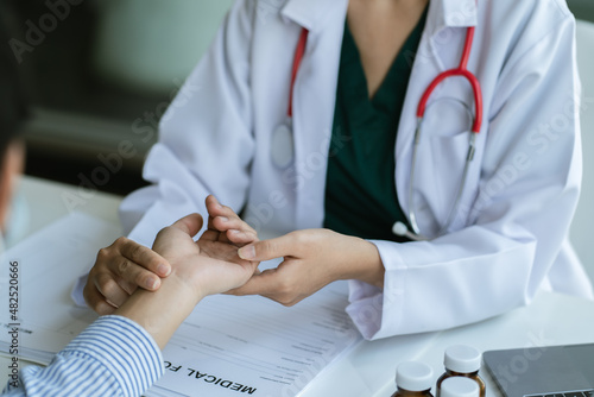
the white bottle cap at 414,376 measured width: 4 centimeters
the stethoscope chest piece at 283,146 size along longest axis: 6 centimeters
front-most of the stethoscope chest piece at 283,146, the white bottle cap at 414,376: the white bottle cap
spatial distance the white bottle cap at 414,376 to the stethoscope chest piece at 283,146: 51 centimeters
